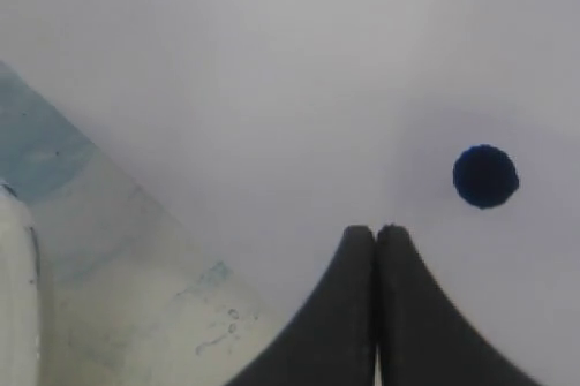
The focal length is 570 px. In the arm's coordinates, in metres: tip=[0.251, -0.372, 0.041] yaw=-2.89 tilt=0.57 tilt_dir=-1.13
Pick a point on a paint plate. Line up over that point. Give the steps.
Paint plate: at (19, 251)
Where the gripper would land: (384, 262)
Offset right in the image ≈ -0.079 m
Offset up in the image ≈ 0.004 m
Image right, in the arm's axes = (cos(yaw), sin(yaw)) = (cos(-2.89), sin(-2.89)) = (-0.969, -0.249)
Image up, in the arm's axes = (-sin(yaw), cos(yaw)) = (0.249, -0.969)
Move = offset right × image right + offset up × image up = -0.079 × (-0.969, -0.249) + 0.004 × (0.249, -0.969) = (0.078, 0.016) m
Goal = tip + move = (0.251, -0.372) + (0.078, 0.016) = (0.329, -0.356) m
Length of the move = √(0.078² + 0.016²) = 0.080 m
Lined up to begin with (within 0.02 m)? 0.080 ≥ 0.02, so no
